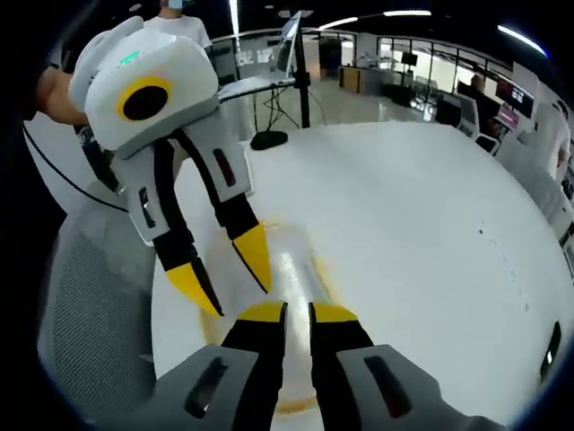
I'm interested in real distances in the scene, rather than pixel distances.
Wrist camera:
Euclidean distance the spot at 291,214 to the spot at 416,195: 246 millimetres
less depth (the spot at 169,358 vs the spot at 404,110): the spot at 169,358
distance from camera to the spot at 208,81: 74 millimetres
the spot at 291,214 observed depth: 303 millimetres
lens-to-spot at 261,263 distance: 123 millimetres
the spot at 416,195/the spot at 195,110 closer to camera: the spot at 195,110
